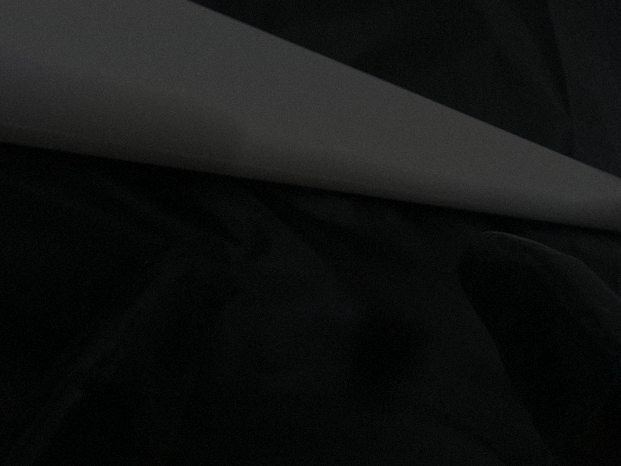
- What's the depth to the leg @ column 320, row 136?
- Depth: 9.7 cm.
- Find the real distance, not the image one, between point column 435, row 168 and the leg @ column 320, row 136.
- 3.9 cm
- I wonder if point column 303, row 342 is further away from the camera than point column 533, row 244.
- yes
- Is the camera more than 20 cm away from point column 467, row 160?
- no
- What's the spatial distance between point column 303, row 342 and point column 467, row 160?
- I get 7.4 cm.
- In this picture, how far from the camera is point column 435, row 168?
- About 11.6 cm.
